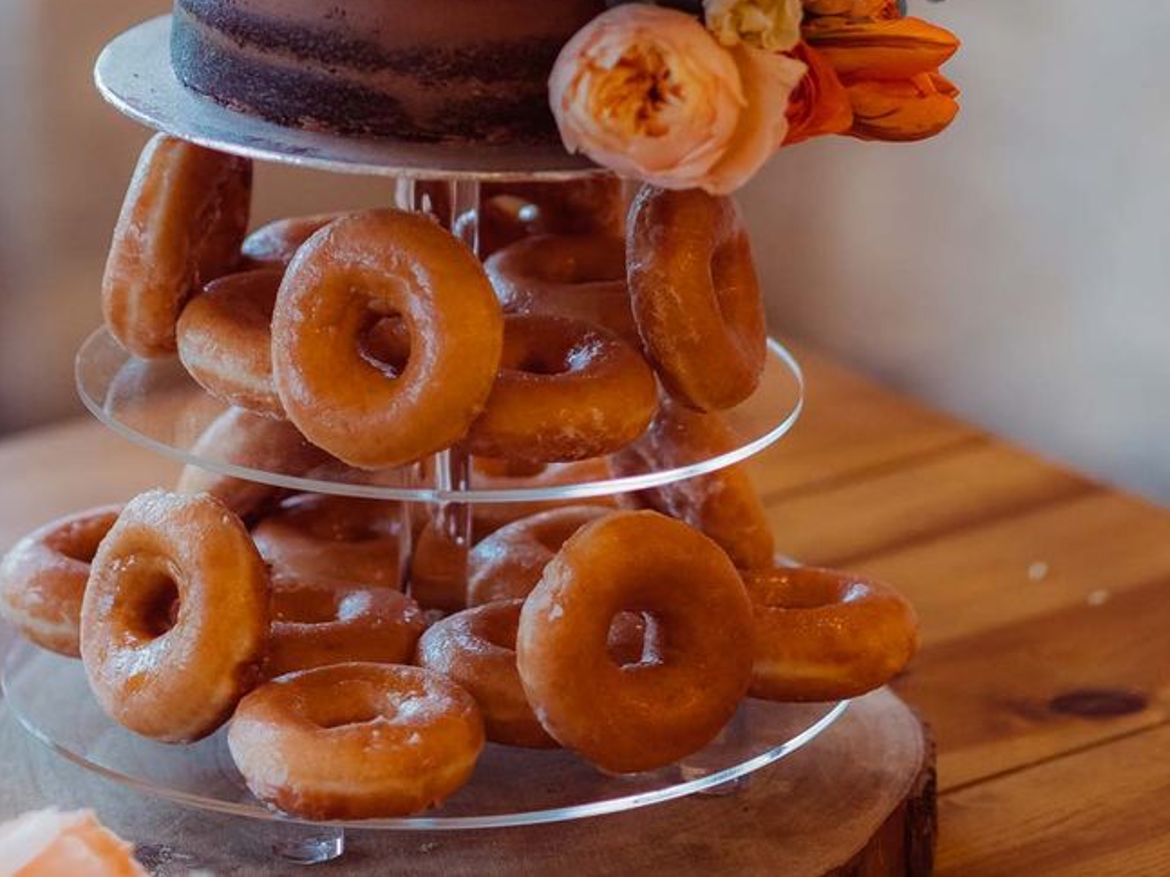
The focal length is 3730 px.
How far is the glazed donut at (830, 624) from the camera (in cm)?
133.4
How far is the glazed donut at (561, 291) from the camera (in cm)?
138.6
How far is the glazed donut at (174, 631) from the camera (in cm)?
129.2
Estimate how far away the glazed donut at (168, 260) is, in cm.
134.7
